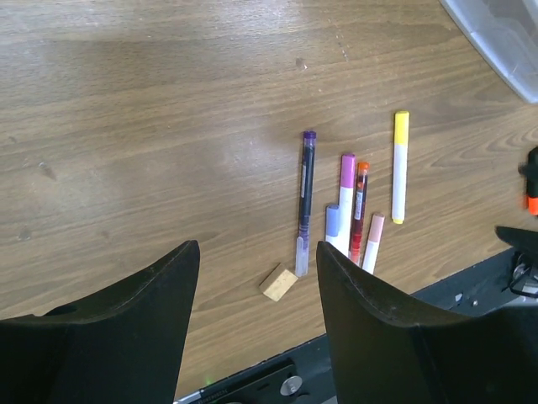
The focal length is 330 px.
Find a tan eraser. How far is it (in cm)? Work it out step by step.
Pixel: (281, 279)
Opposite edges: (266, 296), (289, 271)
Span in pixels = √((289 - 266)² + (296 - 271)²) = 34 px
True span ≈ 3.2 cm
Distance from the camera = focal length · true span / span in pixels = 330 · 3.2 / 34 = 31.1 cm
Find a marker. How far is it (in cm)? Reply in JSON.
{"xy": [402, 115], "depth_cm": 30.8}
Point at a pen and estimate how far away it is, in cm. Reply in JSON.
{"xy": [308, 136], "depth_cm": 27.5}
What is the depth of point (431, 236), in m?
0.41
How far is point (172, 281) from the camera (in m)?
0.11
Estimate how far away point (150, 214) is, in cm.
25.0
